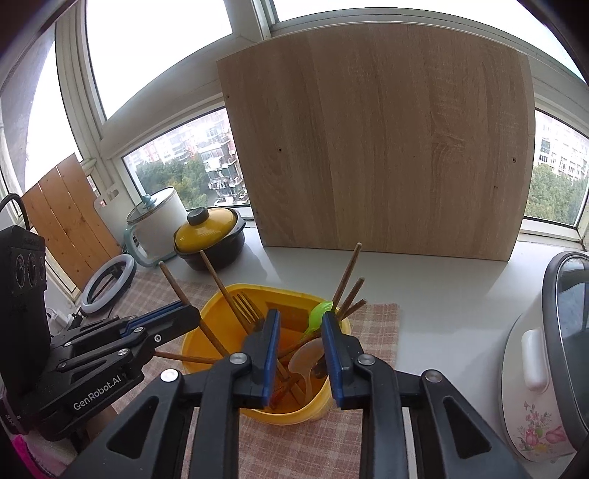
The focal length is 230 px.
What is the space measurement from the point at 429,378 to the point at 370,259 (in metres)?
0.37

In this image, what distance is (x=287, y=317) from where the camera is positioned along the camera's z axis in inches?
9.63

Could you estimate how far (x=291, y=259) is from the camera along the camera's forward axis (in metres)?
0.46

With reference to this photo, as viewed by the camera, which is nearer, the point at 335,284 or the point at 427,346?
the point at 427,346

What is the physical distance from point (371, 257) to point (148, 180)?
0.79 meters

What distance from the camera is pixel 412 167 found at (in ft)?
1.00

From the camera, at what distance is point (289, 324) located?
0.25 meters

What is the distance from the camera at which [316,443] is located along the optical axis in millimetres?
205

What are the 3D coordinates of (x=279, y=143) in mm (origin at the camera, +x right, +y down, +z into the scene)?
(-30, -195, 356)

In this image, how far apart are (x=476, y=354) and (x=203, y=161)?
2.480 feet

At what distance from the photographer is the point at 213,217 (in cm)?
46.1

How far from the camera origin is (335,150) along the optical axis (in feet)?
1.10

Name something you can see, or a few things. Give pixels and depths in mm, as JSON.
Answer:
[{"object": "pale spoon", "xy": [306, 363], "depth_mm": 177}]

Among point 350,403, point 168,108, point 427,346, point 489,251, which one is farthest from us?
point 168,108

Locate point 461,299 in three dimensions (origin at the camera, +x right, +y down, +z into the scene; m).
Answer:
(0.277, 0.073, 0.302)

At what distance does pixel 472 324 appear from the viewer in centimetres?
26.5

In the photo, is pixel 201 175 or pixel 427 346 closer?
pixel 427 346

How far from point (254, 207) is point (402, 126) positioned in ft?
1.05
